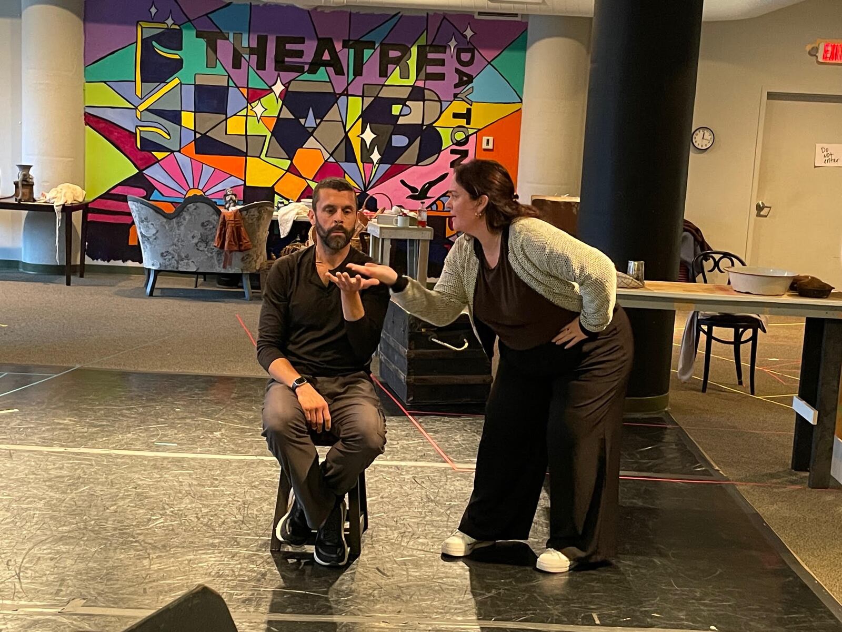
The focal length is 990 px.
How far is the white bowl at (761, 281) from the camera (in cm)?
438.3
